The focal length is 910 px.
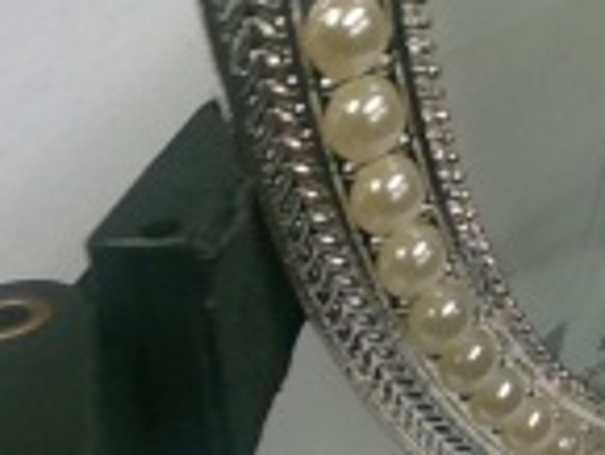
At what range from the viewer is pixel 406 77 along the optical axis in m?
0.07

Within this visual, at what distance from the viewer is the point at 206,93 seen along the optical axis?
204 mm

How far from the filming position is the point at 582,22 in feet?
0.27

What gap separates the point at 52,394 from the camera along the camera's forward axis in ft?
0.23

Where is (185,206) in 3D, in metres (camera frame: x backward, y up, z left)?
(-0.079, 0.002, 0.009)

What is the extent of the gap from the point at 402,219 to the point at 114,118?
0.13 m

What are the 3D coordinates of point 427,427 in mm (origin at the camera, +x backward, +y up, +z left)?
(-87, -19, -12)

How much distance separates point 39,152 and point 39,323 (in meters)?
0.12

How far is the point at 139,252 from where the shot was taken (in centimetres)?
7.4

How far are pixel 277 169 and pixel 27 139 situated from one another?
0.438ft

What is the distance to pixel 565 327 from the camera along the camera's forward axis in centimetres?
9.3

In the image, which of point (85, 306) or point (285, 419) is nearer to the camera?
point (85, 306)

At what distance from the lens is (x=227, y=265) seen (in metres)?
0.07

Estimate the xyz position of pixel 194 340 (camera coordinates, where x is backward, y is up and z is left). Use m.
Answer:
(-0.075, -0.009, 0.008)

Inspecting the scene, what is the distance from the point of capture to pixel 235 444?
8.0 centimetres

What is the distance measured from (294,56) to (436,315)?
27 mm

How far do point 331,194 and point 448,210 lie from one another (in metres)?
0.01

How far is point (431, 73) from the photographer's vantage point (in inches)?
2.92
